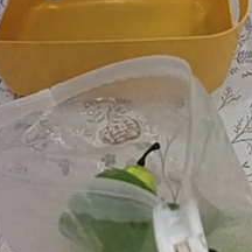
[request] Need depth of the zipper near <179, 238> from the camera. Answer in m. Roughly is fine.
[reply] It's 0.09 m away.
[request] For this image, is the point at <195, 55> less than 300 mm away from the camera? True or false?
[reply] false
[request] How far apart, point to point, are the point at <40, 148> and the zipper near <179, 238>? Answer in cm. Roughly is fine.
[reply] Estimated: 37 cm.
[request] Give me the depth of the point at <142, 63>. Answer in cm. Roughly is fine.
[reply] Approximately 39 cm.
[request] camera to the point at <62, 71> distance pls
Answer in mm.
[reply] 410 mm.
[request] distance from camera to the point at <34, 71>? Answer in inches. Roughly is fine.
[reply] Close to 16 in.
